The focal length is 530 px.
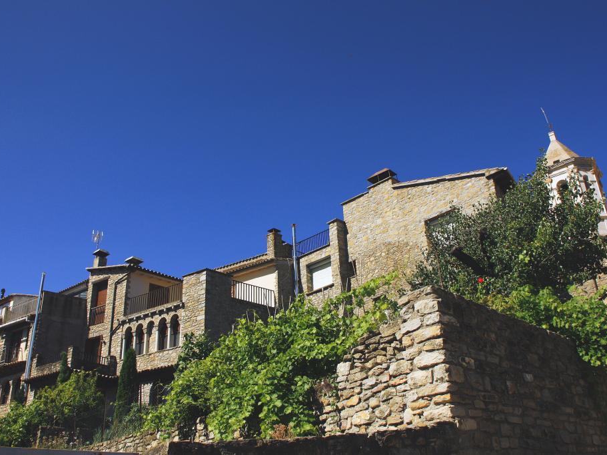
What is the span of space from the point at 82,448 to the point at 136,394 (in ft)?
15.3

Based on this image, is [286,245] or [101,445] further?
[286,245]

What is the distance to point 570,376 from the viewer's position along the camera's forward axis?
8285 millimetres

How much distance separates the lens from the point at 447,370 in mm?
5988

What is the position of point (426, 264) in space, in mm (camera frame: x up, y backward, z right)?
(-1384, -19477, 4566)

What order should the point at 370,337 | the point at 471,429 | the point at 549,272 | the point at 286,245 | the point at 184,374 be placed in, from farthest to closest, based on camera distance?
the point at 286,245 → the point at 549,272 → the point at 184,374 → the point at 370,337 → the point at 471,429

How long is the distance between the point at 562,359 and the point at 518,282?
248 inches

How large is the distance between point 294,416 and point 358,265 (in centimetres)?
1645

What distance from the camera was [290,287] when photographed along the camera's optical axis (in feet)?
87.0

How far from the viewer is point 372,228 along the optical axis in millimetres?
24089

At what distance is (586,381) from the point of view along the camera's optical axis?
8.62 metres

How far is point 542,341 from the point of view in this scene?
797 centimetres

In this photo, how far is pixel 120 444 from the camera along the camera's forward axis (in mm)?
12184

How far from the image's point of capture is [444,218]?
19189 mm

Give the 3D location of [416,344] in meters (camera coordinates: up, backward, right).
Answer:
(-1.43, -6.46, 1.39)

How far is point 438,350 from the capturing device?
242 inches

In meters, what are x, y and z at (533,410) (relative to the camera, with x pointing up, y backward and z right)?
(-2.46, -7.05, 3.09)

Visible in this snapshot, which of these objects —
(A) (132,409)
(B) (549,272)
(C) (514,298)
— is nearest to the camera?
(C) (514,298)

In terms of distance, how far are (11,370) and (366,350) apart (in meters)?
27.7

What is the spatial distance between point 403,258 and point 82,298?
1840 cm

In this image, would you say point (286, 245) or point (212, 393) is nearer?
point (212, 393)

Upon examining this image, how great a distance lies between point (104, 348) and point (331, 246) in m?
12.1

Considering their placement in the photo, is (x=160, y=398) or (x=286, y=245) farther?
(x=286, y=245)
